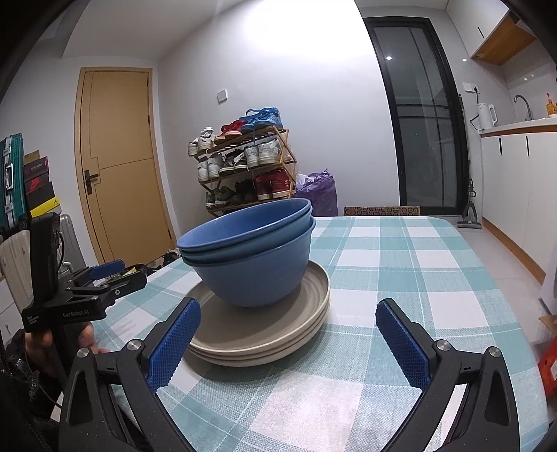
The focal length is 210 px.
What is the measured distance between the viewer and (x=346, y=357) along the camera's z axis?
0.202 m

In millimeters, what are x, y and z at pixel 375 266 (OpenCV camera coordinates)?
(165, 50, 382)

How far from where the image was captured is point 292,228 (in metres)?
0.218

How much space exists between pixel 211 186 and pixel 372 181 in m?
1.326

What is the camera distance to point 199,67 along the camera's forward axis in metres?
1.496

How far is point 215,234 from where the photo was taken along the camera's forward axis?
338 millimetres

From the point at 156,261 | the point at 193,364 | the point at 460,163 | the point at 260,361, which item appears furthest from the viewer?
the point at 156,261

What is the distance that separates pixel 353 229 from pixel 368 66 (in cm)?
132.0

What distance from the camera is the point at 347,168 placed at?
4.629ft

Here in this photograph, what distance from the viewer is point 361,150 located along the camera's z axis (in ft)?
4.329

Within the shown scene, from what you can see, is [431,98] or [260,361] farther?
[431,98]

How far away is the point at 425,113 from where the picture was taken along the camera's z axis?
154.5 cm

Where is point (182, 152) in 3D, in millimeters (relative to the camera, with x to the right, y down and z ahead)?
(-1162, -947, 1976)

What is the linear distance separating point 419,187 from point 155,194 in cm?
292.3

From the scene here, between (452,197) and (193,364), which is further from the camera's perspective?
(452,197)

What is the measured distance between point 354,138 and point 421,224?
0.997 m

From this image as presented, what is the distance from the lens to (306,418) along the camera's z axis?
139mm

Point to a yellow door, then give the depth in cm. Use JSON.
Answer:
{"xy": [118, 160], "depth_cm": 160.3}
